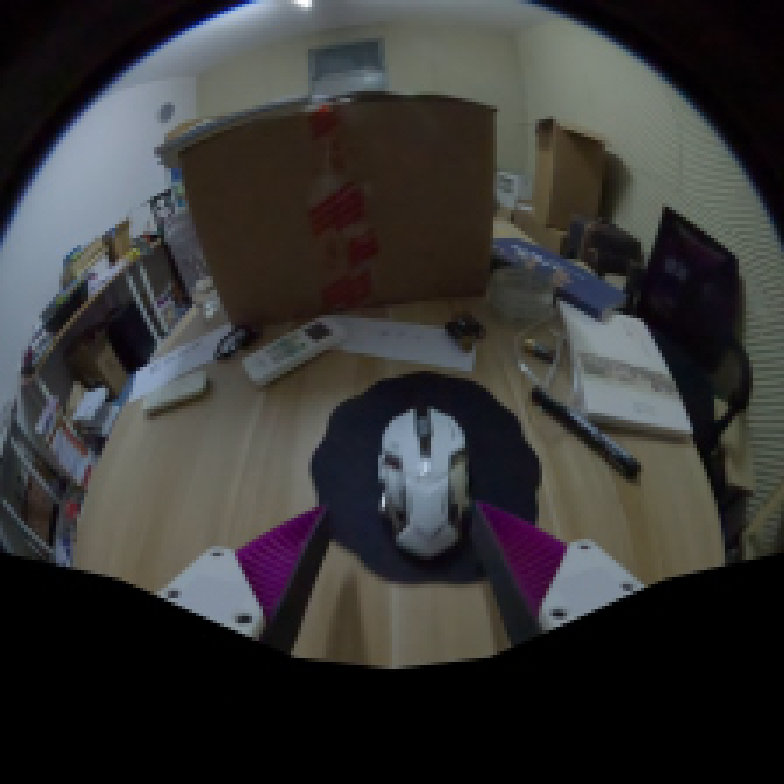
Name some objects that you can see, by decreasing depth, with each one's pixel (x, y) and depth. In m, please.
1. large brown cardboard box: [523, 215], 1.870 m
2. white paper sheet: [201, 351], 0.412 m
3. white paper sheet: [376, 337], 0.393 m
4. white remote control: [316, 337], 0.375 m
5. white remote control: [183, 390], 0.334 m
6. large brown cardboard box: [302, 208], 0.319 m
7. black marker pen: [565, 414], 0.270 m
8. black mouse pad: [505, 474], 0.244 m
9. white computer mouse: [421, 456], 0.221 m

